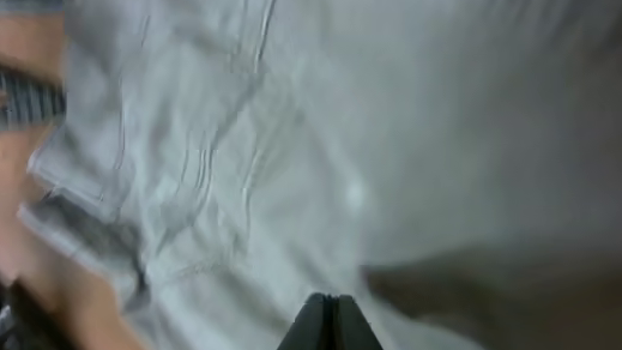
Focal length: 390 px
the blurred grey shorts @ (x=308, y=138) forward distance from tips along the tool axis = 5.1 centimetres
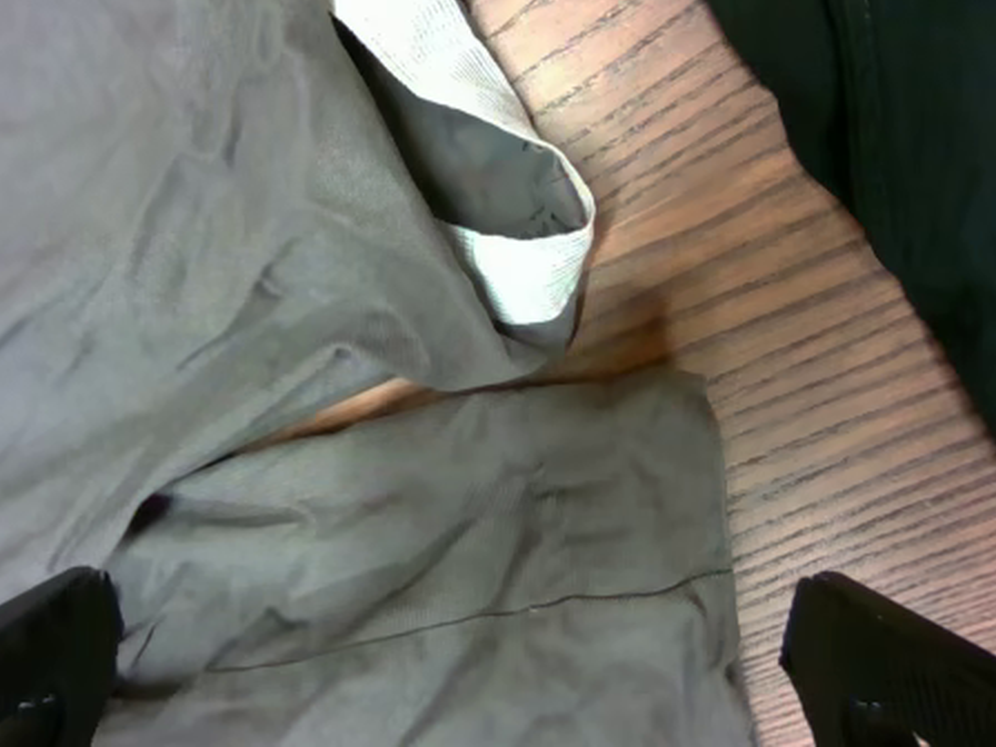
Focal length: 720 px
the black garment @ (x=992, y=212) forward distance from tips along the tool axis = 7.5 centimetres
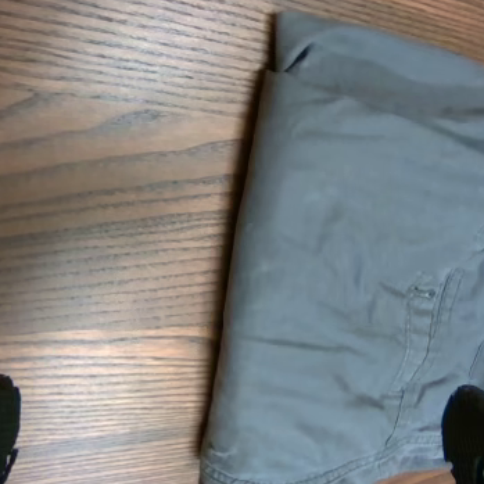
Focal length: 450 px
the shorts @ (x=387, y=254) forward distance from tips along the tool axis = 17.6 centimetres
